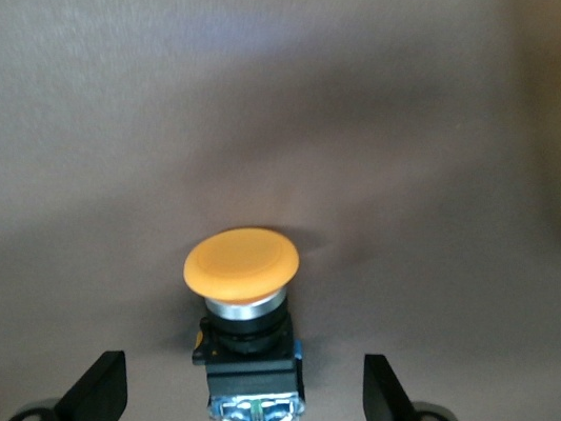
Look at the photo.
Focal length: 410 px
Q1. Say the depth of the orange-yellow cap at pixel <243, 261>. Use cm. Roughly is fine.
A1. 14

Q2. The spot at pixel <3, 101> and the orange-yellow cap at pixel <243, 261>: distance (cm)? Roughly is fine.
A2. 10

Q3. Say the depth of the spot at pixel <344, 385>. Use cm. Roughly is fine.
A3. 18

Q4. Looking at this photo, what's the depth of the spot at pixel <271, 12> (cm)? Roughly is fine.
A4. 13

Q5. how far between the spot at pixel <271, 12> and the spot at pixel <289, 98>
Use cm. Roughly is fine.
A5. 3

Q6. depth check: the spot at pixel <415, 376> vs the spot at pixel <243, 221>, which is farther
A6. spot at pixel <415, 376>

Q7. What's the z-distance of the spot at pixel <47, 312> from the camera (cm)? Roughly is fine.
A7. 17

Q8. Could you check if the spot at pixel <289, 98> is closer to the camera than 10 centimeters? Return a boolean.
A8. False

